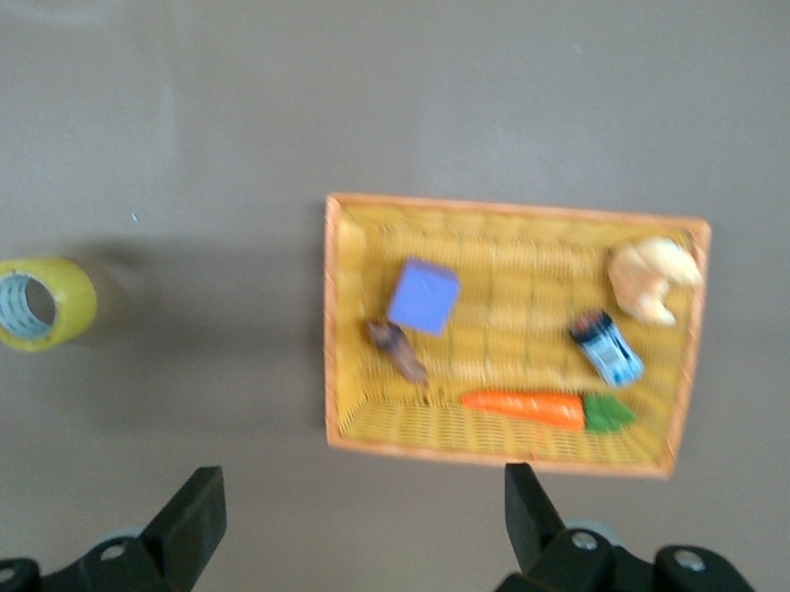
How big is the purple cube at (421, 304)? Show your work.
Actual span ≈ 7.3 cm
Edge pixels: (414, 328), (435, 265)
Span in pixels = √((435 - 414)² + (328 - 265)²) = 66 px
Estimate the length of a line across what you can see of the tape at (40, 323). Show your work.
Actual span ≈ 10.6 cm
Edge pixels: (48, 258), (48, 348)
Span in pixels = 348 - 258 = 90 px
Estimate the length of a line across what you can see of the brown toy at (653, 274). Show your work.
Actual span ≈ 8.8 cm
Edge pixels: (628, 313), (674, 243)
Span in pixels = √((674 - 628)² + (313 - 243)²) = 84 px
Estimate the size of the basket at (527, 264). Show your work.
Actual span ≈ 39.5 cm
Edge pixels: (325, 321), (696, 350)
Span in pixels = √((696 - 325)² + (350 - 321)²) = 372 px
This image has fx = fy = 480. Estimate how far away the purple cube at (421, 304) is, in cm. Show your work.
Distance = focal length × actual span / span in pixels = 480 × 7.3 / 66 = 53.1 cm
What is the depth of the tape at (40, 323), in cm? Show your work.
Distance = focal length × actual span / span in pixels = 480 × 10.6 / 90 = 56.5 cm
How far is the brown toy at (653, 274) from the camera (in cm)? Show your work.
Distance = focal length × actual span / span in pixels = 480 × 8.8 / 84 = 50.3 cm
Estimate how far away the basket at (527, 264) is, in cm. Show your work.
Distance = focal length × actual span / span in pixels = 480 × 39.5 / 372 = 51.0 cm
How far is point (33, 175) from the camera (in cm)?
57.2
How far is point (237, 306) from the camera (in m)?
0.585
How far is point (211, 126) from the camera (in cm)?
54.9
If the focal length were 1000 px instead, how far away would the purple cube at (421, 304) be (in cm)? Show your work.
Distance = focal length × actual span / span in pixels = 1000 × 7.3 / 66 = 110.6 cm
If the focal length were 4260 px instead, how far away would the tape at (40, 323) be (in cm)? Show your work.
Distance = focal length × actual span / span in pixels = 4260 × 10.6 / 90 = 501.7 cm
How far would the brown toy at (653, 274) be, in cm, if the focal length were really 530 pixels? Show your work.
Distance = focal length × actual span / span in pixels = 530 × 8.8 / 84 = 55.5 cm
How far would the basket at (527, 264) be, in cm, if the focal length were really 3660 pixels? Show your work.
Distance = focal length × actual span / span in pixels = 3660 × 39.5 / 372 = 388.6 cm
